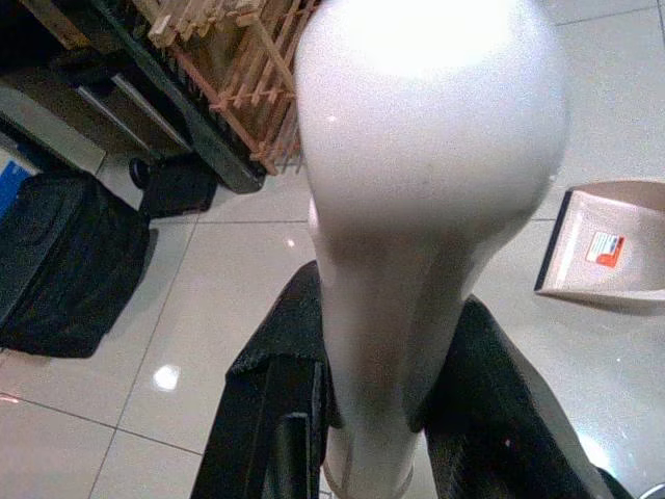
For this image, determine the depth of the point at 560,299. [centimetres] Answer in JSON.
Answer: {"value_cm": 73.2}
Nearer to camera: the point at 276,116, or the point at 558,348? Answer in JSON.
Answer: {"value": "point at 558,348"}
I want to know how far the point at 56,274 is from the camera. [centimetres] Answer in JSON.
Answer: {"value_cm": 100.6}
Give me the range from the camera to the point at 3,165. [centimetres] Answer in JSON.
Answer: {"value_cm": 120.1}
